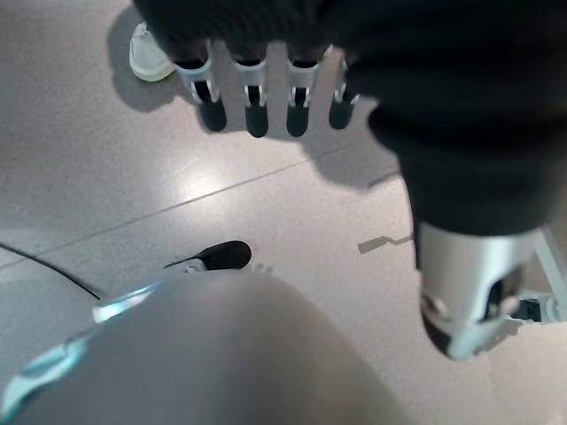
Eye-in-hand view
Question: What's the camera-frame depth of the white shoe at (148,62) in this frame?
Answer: 560 millimeters

